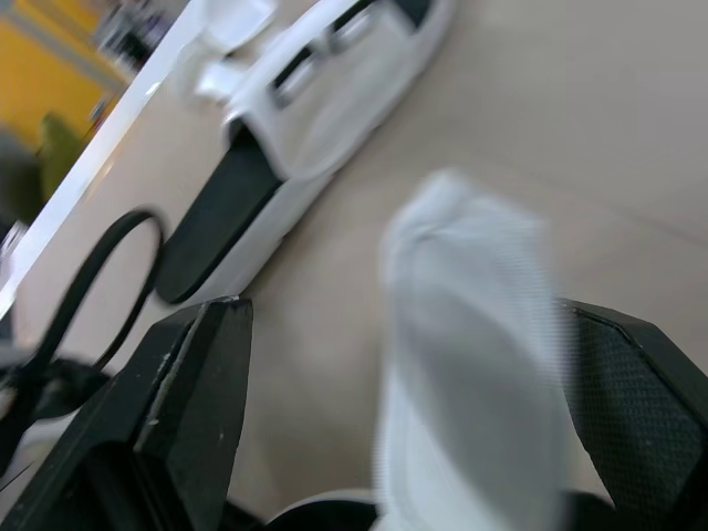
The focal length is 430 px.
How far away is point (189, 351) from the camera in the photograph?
6.8 centimetres

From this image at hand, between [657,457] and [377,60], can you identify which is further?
[377,60]

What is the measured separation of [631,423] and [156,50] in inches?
27.44

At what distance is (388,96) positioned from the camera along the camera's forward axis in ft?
0.81

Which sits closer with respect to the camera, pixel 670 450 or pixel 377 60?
pixel 670 450

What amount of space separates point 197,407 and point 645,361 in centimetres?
6.8

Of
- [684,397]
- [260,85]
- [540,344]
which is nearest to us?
[684,397]

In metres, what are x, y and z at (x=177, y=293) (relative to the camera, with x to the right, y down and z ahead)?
(-0.104, 0.014, 0.255)

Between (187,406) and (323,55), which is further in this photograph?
(323,55)

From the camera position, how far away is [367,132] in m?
0.25

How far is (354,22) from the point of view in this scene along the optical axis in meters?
0.22

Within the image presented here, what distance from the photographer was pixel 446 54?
25.1cm

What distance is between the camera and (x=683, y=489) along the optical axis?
59 mm

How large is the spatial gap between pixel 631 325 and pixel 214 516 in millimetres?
76

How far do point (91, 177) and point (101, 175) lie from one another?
30 mm

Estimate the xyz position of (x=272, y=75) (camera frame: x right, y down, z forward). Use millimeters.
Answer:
(-40, -94, 210)

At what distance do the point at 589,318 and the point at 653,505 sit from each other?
0.03m

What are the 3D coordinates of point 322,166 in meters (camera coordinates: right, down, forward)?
(-0.018, -0.057, 0.242)

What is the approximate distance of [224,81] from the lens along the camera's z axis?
0.900 ft

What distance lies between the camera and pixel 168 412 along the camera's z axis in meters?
0.06

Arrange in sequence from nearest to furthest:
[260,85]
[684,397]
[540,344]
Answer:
[684,397] → [540,344] → [260,85]

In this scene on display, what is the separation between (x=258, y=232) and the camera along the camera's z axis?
0.25 meters
